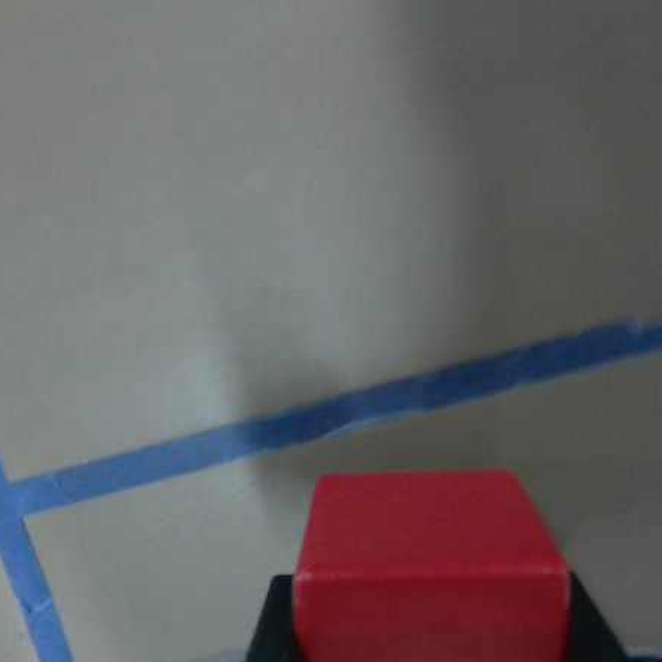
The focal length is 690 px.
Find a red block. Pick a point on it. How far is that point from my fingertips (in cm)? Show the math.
Where the fingertips would meet: at (420, 610), depth ≈ 16.0 cm
Red block: at (431, 583), depth ≈ 12.0 cm
Forward = object depth - fingertip depth = 12.0 - 16.0 = -4.0 cm
Right of the fingertips ≈ -0.1 cm
Down from the fingertips ≈ -1.9 cm
Distance = √(forward² + right² + down²) = √((-4.0)² + (-0.1)² + (-1.9)²) = 4.4 cm
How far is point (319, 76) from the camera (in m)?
0.168
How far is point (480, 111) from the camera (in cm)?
16.7
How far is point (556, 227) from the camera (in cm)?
17.2
